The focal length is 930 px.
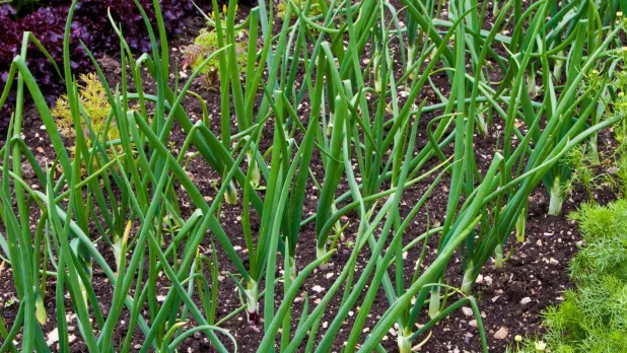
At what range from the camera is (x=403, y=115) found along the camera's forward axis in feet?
7.91

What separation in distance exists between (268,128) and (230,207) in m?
0.51

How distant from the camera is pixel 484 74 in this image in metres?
3.39

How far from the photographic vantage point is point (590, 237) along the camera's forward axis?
2.54m

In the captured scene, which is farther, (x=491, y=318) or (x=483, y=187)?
(x=491, y=318)

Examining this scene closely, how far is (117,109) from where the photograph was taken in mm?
2264

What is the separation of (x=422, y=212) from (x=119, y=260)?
1052mm

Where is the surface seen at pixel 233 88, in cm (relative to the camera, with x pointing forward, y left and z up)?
(274, 23, 26)

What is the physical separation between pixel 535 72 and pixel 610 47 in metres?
0.52

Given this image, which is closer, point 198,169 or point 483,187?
point 483,187

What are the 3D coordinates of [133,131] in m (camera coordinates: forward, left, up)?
(2.21, 0.42, 0.10)

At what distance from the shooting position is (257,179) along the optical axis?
119 inches

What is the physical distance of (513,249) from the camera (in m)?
2.89

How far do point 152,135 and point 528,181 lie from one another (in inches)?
37.4

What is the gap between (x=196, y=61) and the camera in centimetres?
360

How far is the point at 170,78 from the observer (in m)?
3.72

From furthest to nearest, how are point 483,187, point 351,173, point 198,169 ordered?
point 198,169, point 351,173, point 483,187

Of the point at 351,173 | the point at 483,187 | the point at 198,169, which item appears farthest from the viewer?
the point at 198,169

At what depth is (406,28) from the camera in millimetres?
3556

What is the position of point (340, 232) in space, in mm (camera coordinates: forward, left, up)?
(2484, -72, -151)

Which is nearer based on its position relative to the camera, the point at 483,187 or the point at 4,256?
the point at 483,187

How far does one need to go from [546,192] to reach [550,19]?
659mm

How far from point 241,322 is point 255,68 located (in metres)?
0.77
